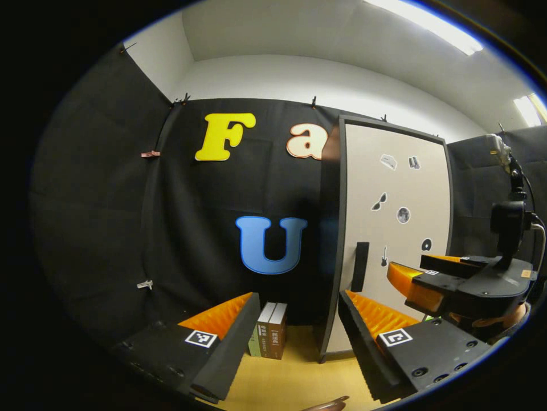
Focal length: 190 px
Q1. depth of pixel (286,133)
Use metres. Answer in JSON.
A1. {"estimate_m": 0.835}

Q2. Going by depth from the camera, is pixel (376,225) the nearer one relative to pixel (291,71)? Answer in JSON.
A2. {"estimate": true}

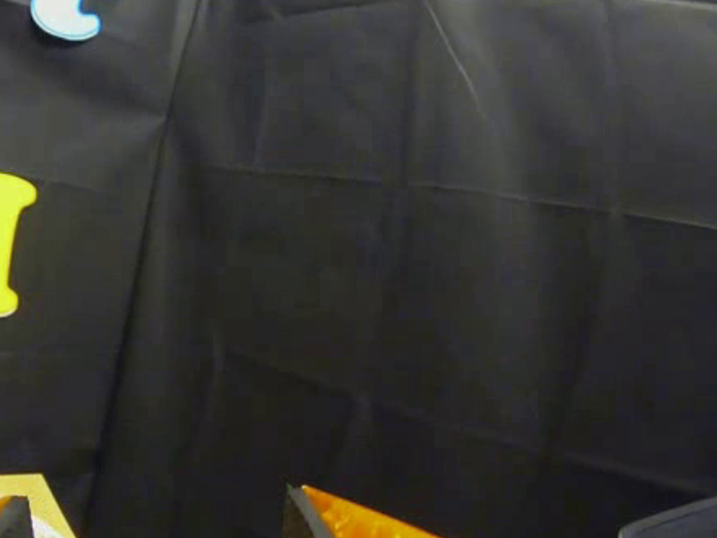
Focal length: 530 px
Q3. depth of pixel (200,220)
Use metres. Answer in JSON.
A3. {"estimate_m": 0.995}

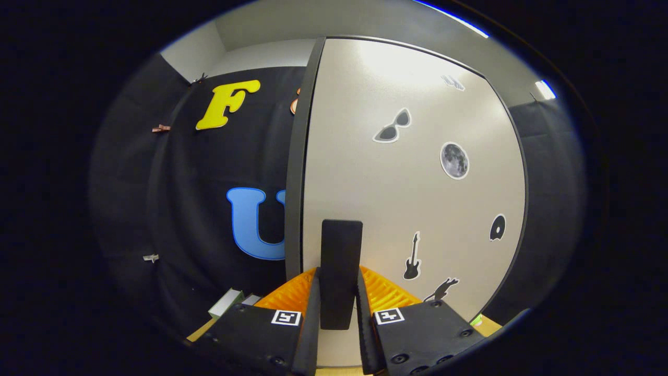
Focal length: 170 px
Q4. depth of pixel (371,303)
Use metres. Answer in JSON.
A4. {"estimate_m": 0.076}

